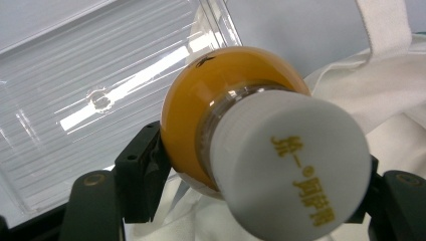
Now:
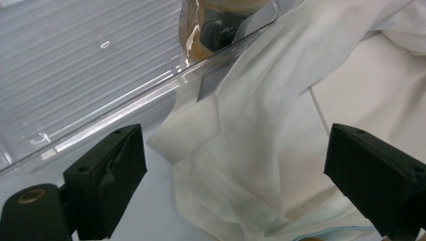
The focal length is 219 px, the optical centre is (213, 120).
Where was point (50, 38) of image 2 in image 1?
[48, 93]
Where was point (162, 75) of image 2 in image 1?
hidden
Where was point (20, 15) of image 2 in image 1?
[20, 69]
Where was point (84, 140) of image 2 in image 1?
hidden
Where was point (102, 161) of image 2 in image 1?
on the gripper
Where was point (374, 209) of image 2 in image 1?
on the gripper
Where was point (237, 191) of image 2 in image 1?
out of view
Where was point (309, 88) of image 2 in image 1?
hidden
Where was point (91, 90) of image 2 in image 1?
[88, 144]
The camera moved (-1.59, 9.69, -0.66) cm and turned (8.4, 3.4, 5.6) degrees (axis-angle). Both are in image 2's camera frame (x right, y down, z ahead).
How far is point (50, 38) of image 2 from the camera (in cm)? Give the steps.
In image 1: (48, 93)
Lens distortion: small
Without the rotation = (48, 93) rotated by (-8.4, -3.4, -5.6) degrees = (27, 142)
Shift in y = 142 - 38 = 104 px
Pixels from centre = 142 - 120 = 22 px
Depth = (focal length * move down - pixels from centre * move ahead) / shift = (219 * 9.69 - 22 * (-0.66)) / 104 = (2122.11 - (-14.52)) / 104 = 2136.63 / 104 = 20.5 cm
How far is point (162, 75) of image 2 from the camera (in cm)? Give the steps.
In image 1: hidden, so can't triangulate
Depth by eye ≈ 21.8 cm
